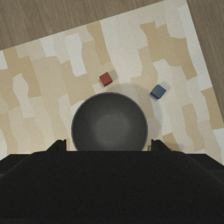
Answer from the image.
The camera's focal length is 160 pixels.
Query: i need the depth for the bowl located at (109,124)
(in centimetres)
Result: Close to 41.1 cm.
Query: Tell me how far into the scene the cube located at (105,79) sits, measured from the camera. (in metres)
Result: Approximately 0.391 m.
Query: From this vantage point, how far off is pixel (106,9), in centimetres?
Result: 115.8 cm, roughly.
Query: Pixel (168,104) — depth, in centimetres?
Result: Roughly 41.3 cm from the viewpoint.
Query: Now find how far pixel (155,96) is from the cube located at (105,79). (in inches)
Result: It comes to 5.2 in.
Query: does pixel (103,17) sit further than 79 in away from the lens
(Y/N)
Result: N
